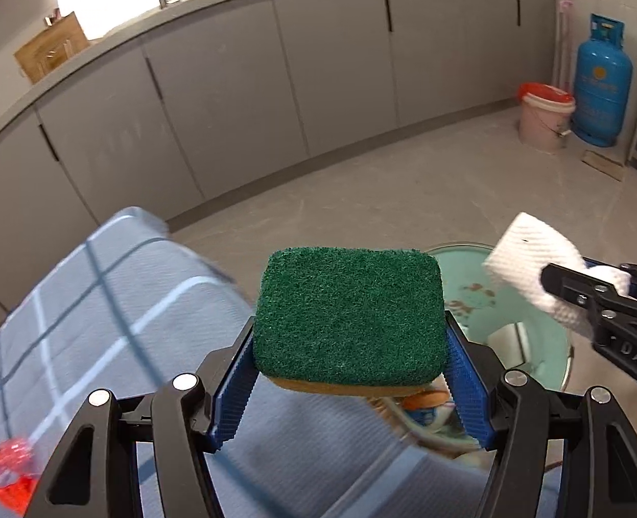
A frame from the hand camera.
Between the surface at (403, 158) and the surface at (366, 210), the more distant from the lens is the surface at (403, 158).
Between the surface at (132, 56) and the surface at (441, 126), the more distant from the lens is the surface at (441, 126).
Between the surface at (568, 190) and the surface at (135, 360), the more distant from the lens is the surface at (568, 190).
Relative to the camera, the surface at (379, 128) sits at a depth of 1192 millimeters.
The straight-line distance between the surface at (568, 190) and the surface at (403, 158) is 692 millimeters.
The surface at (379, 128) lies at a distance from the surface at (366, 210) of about 410 millimeters.
